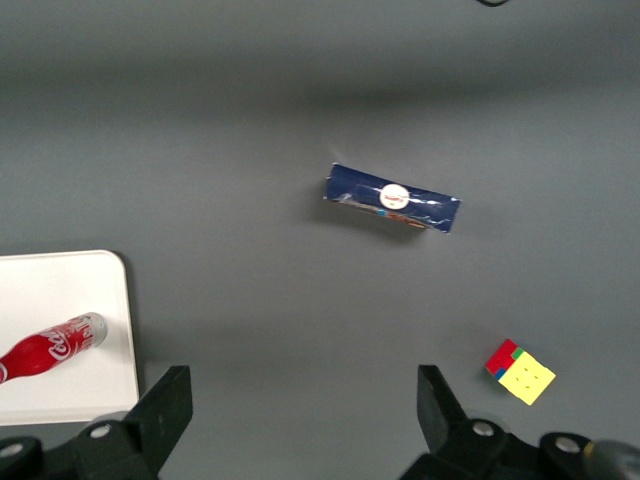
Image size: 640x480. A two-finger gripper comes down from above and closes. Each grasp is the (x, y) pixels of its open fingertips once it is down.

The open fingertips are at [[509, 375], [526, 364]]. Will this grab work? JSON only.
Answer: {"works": false, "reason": "too_narrow"}

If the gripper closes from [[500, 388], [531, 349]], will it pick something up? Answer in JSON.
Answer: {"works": true}

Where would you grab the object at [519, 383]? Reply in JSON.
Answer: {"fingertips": [[494, 385], [541, 355]]}

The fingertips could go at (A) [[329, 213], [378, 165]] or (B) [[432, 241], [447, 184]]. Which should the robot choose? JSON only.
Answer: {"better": "A", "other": "off_balance"}

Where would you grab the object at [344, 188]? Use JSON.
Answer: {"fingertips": [[383, 219], [396, 175]]}

